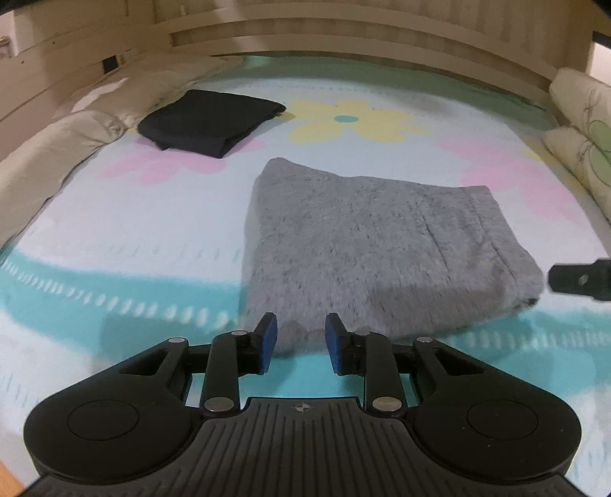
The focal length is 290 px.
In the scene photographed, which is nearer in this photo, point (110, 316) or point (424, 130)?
point (110, 316)

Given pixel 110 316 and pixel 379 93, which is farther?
pixel 379 93

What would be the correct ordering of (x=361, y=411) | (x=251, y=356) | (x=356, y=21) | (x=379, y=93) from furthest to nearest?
1. (x=356, y=21)
2. (x=379, y=93)
3. (x=251, y=356)
4. (x=361, y=411)

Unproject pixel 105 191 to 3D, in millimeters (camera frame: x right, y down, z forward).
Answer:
(-325, -106, 369)

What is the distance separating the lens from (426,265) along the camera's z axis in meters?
0.233

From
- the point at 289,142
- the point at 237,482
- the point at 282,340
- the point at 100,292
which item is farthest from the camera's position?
the point at 289,142

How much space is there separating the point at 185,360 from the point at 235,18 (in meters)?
1.238

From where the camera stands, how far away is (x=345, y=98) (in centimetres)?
61.2

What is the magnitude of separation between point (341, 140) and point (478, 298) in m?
0.346

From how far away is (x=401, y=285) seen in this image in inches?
8.66

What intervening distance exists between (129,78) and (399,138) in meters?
0.806

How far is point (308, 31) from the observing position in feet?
2.770

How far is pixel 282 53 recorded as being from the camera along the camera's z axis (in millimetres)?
935

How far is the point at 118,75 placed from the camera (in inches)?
25.70

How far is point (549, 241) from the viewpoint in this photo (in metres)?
0.298

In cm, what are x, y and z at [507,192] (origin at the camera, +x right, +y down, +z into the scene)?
(32.8, -10.5, 37.1)

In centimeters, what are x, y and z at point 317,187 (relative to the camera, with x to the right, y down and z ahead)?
(1.2, -7.6, 30.4)

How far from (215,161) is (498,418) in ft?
1.453

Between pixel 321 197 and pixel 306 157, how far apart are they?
0.473 feet

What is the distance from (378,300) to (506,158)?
0.500m

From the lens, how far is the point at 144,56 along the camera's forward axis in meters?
0.781

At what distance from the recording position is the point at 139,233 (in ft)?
0.991

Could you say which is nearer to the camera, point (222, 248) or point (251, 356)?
point (251, 356)
